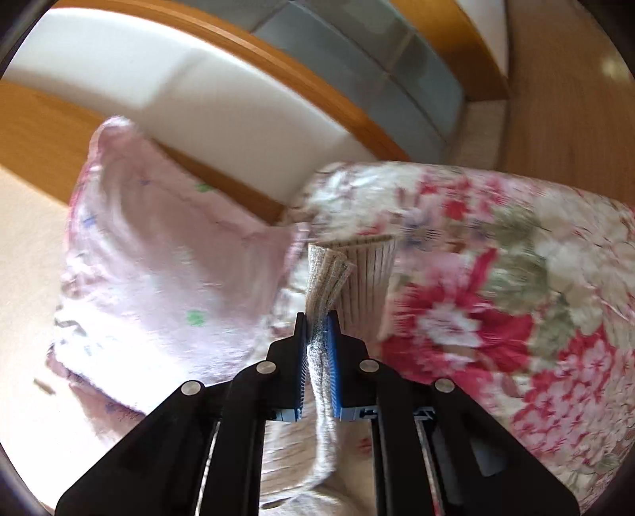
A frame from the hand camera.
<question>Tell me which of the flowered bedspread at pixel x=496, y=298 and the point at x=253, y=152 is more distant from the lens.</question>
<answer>the point at x=253, y=152</answer>
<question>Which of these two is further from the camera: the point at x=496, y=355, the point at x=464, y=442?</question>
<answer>the point at x=496, y=355</answer>
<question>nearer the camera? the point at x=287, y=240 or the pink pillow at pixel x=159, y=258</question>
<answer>the pink pillow at pixel x=159, y=258</answer>
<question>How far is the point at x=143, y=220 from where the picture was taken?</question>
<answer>roughly 23.5 centimetres</answer>
